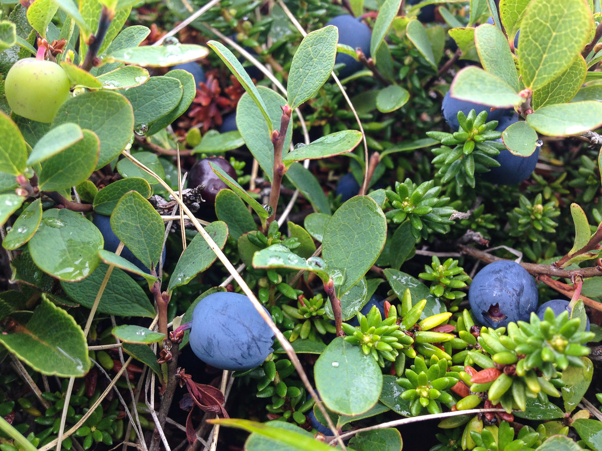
The overall length of the brown twig at (278, 160) works out to 0.017 m.
Relative to the camera, the oval green leaf at (353, 241) sits at a depth of 0.080 m.
A string stretched from the brown twig at (278, 160) to the oval green leaf at (353, 241) would measure 0.016 m.
